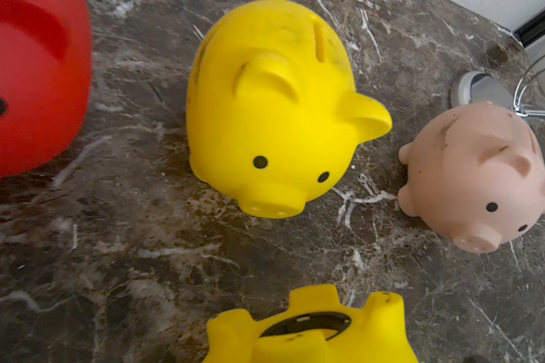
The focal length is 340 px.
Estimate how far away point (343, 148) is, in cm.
18.1
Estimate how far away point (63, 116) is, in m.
0.138
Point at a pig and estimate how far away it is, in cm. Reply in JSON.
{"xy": [281, 119], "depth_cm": 15.9}
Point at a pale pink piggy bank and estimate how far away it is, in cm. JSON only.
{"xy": [479, 189], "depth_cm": 25.1}
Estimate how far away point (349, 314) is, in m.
0.158
